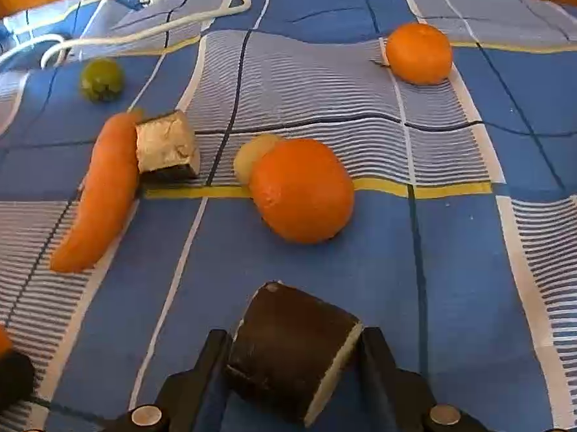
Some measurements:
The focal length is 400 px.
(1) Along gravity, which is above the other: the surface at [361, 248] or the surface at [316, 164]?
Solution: The surface at [316, 164] is higher.
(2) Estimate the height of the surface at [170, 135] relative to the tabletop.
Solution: Its height is 2.1 cm.
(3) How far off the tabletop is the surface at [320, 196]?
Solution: Its height is 2.4 cm.
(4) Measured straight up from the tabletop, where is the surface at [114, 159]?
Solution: Its height is 1.9 cm.
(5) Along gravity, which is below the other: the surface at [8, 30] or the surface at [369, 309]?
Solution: It's the surface at [369, 309].
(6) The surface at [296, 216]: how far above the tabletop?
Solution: Its height is 1.9 cm.
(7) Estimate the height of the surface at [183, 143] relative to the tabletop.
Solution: Its height is 1.8 cm.
